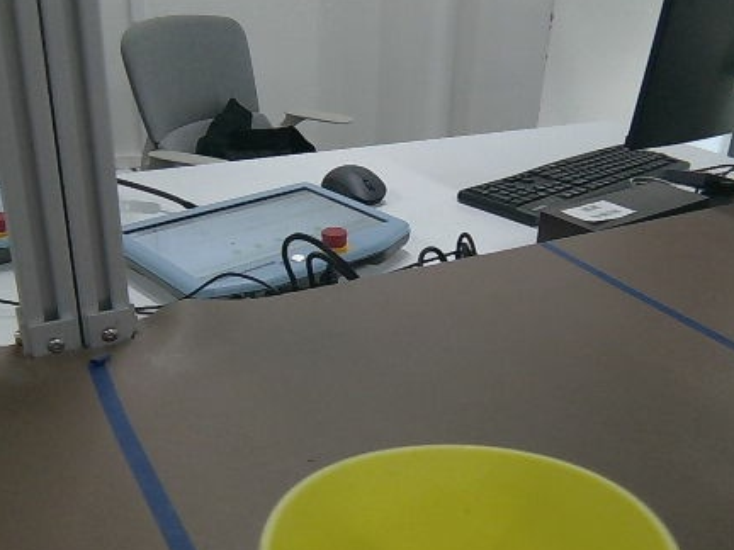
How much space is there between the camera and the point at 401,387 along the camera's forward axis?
485mm

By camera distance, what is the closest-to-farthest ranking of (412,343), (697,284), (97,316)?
1. (97,316)
2. (412,343)
3. (697,284)

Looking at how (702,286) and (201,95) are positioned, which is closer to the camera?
(702,286)

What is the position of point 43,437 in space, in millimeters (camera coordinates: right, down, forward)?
(-175, 88, 430)

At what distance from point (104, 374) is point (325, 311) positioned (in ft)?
0.53

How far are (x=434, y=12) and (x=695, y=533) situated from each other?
91.48 inches

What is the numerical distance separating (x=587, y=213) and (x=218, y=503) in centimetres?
64.0

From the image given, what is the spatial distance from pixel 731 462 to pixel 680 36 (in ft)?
1.91

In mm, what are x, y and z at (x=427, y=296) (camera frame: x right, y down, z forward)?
(46, 16, 604)

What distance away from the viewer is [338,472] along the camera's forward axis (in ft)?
0.53

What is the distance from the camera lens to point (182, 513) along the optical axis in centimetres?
37.8

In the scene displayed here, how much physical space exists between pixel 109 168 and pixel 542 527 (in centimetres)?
38.2

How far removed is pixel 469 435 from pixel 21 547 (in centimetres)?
23.3

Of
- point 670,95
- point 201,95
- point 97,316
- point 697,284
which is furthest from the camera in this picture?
point 201,95

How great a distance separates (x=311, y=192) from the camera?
41.53 inches

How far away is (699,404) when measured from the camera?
18.71 inches

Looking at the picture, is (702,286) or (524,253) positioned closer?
(702,286)

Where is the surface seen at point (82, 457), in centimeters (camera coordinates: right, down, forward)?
(-14.8, 9.6, 41.4)

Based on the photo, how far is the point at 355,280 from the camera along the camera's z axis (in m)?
0.62

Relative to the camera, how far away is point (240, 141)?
195.5 centimetres

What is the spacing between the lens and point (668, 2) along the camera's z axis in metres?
0.83

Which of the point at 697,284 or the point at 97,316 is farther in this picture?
the point at 697,284

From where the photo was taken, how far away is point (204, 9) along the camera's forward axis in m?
2.37
